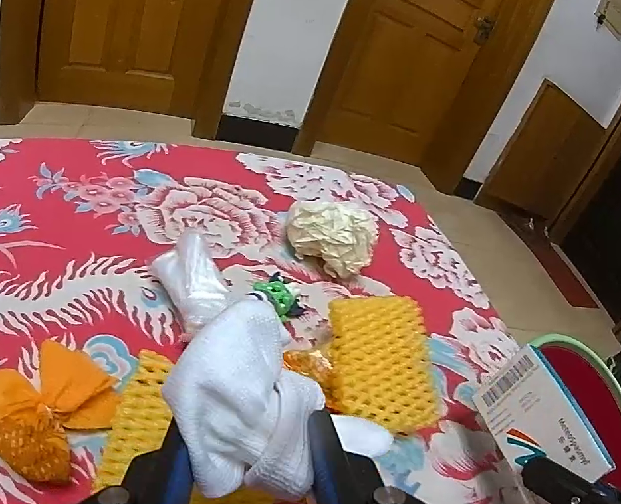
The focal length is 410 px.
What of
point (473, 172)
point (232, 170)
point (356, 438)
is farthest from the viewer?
point (473, 172)

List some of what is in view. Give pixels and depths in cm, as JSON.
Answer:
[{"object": "white cloth", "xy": [242, 401], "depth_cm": 9.9}]

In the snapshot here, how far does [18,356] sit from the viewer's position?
16.4 centimetres

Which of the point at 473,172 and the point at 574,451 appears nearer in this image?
the point at 574,451

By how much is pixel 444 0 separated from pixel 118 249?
2104mm

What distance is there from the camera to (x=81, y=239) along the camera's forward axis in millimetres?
244

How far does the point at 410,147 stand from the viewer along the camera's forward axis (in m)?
2.271

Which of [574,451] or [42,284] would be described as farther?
[42,284]

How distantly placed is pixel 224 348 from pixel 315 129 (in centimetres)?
181.5

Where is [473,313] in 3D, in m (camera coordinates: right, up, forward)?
(0.145, -0.049, 0.339)

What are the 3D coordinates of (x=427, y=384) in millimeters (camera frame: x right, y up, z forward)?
(66, -71, 210)

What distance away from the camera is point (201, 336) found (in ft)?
0.354

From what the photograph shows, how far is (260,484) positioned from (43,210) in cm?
25.6

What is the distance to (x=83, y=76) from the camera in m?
1.550

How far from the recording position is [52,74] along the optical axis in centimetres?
149.6

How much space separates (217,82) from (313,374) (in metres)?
1.585

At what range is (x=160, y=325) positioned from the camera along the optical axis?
21.4 centimetres

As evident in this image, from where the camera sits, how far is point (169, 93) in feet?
5.576
